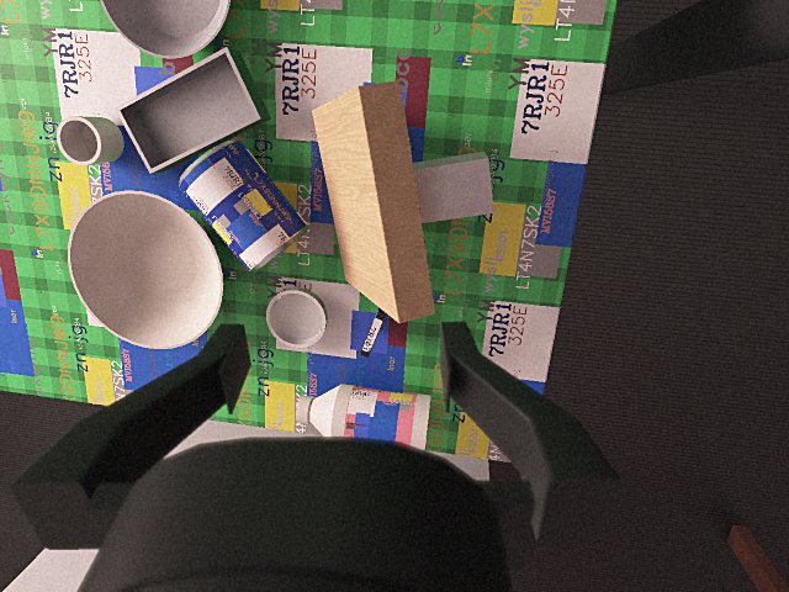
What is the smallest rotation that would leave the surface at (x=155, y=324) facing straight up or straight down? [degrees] 49
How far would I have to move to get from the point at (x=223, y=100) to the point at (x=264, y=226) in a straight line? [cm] 14.2
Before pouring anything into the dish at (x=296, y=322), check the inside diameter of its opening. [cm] 6.0
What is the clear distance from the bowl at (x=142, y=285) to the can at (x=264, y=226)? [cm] 1.0
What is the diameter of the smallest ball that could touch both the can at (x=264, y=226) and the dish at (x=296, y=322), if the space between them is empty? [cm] 3.5
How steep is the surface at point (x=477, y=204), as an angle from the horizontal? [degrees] 0
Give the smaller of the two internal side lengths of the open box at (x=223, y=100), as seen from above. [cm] 6.0
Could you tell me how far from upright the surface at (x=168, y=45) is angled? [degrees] 40
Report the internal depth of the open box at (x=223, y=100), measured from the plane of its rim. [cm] 2.5
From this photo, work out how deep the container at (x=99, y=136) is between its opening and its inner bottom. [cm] 3.0
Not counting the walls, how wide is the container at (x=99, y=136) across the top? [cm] 3.9
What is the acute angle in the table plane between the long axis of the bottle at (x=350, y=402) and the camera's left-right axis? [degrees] 4
